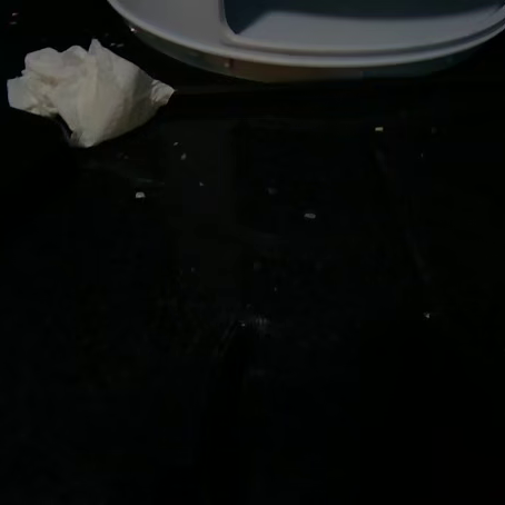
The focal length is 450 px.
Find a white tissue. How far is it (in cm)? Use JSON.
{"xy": [102, 95], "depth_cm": 19.9}
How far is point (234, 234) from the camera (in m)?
0.174
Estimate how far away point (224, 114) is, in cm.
22.6
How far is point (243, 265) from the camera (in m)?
0.164
